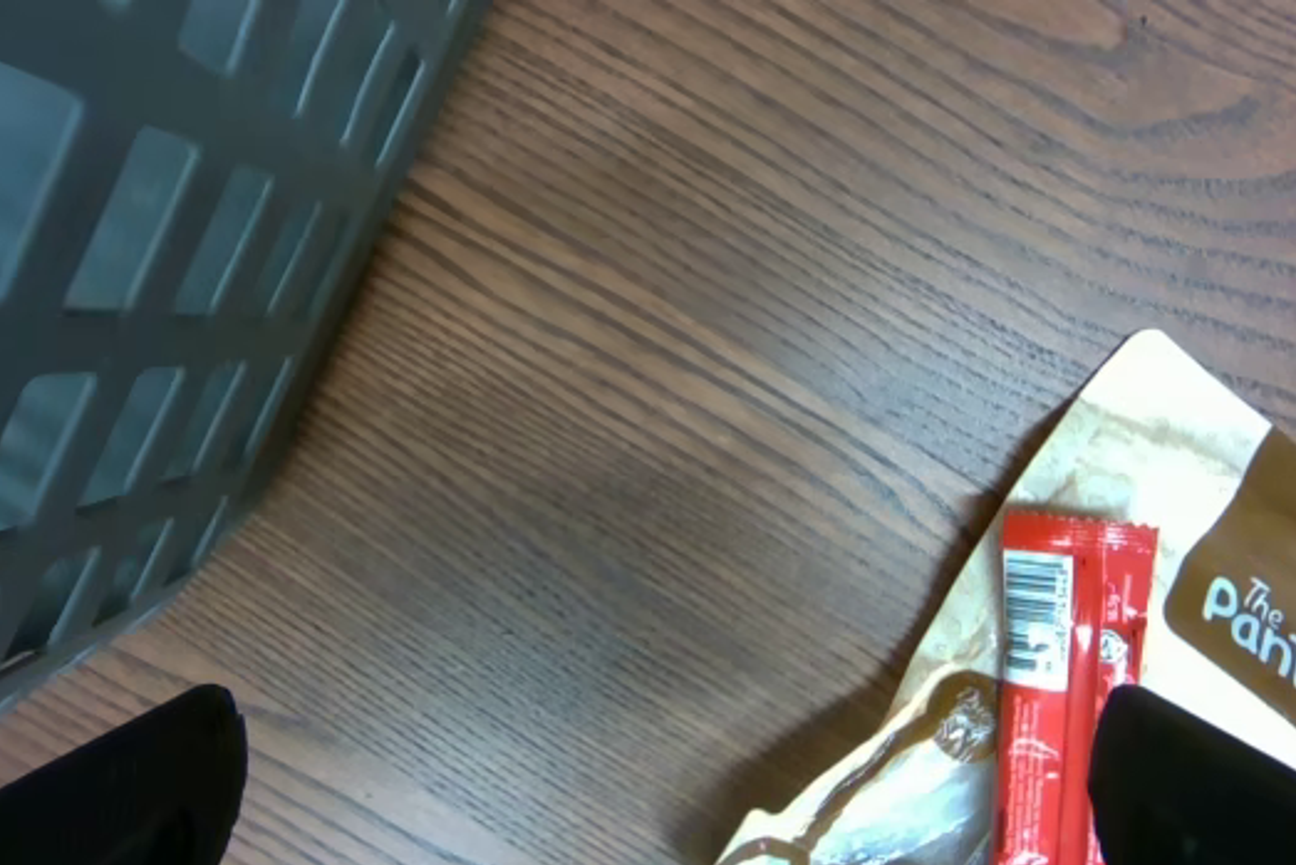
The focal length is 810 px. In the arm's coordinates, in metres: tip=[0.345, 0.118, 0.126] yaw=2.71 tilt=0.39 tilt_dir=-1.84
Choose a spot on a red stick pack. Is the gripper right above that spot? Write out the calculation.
Red stick pack: at (1079, 558)
Going straight down, the gripper lands at: (684, 536)
Offset right in the image ~ 0.096 m
Offset up in the image ~ 0.001 m
Image right, in the arm's axes = (cos(yaw), sin(yaw)) = (cos(2.71), sin(2.71)) = (-0.908, 0.418)
Image up, in the arm's axes = (-sin(yaw), cos(yaw)) = (-0.418, -0.908)
Move = offset right * image right + offset up * image up = 0.096 * (-0.908, 0.418) + 0.001 * (-0.418, -0.908) = (-0.088, 0.039) m
New position = tip + move = (0.345, 0.118) + (-0.088, 0.039) = (0.257, 0.157) m
Length of the move = sqrt((-0.088)**2 + 0.039**2) = 0.096 m
Lined up (within 0.02 m)? 0.096 >= 0.02, so no
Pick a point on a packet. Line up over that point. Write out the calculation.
Packet: at (1292, 643)
Going straight down, the gripper lands at: (684, 536)
Offset right in the image ~ 0.151 m
Offset up in the image ~ -0.021 m
Image right, in the arm's axes = (cos(yaw), sin(yaw)) = (cos(2.71), sin(2.71)) = (-0.908, 0.418)
Image up, in the arm's axes = (-sin(yaw), cos(yaw)) = (-0.418, -0.908)
Move = offset right * image right + offset up * image up = 0.151 * (-0.908, 0.418) + (-0.021) * (-0.418, -0.908) = (-0.128, 0.082) m
New position = tip + move = (0.345, 0.118) + (-0.128, 0.082) = (0.217, 0.200) m
Length of the move = sqrt((-0.128)**2 + 0.082**2) = 0.152 m
Lined up to begin with (within 0.02 m)? 0.152 >= 0.02, so no
